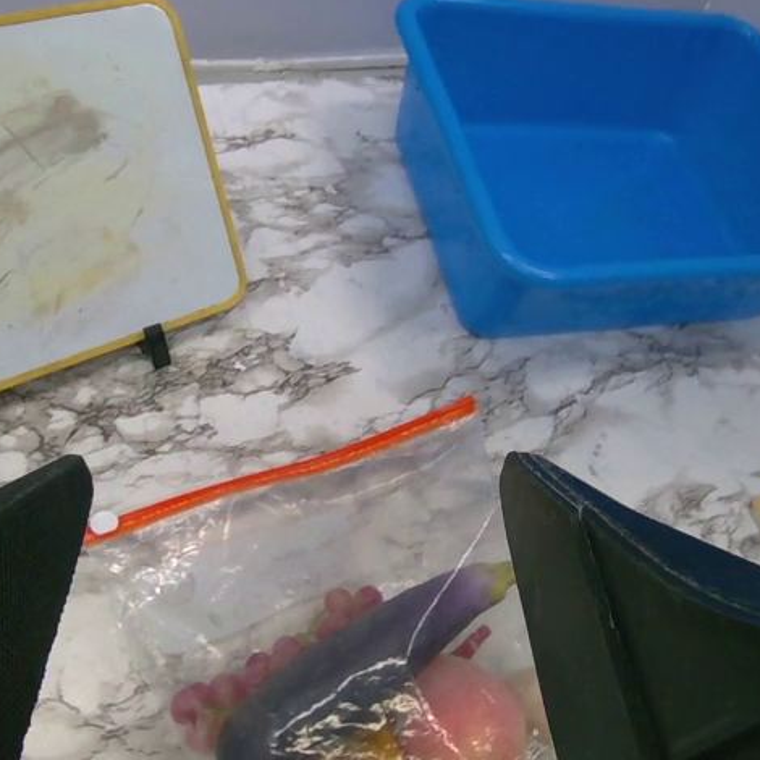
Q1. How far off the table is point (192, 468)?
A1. Its height is 0.0in.

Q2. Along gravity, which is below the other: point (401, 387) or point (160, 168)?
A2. It's point (401, 387).

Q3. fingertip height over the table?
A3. The tips are 12.5in up.

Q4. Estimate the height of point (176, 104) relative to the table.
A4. Its height is 4.9in.

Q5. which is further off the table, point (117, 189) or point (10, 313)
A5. Point (117, 189) is higher.

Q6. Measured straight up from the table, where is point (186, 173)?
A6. Its height is 3.7in.

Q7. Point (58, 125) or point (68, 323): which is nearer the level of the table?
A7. Point (68, 323) is lower.

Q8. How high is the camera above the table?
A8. It's 17.9in up.

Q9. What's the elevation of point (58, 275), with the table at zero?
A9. Its height is 2.6in.

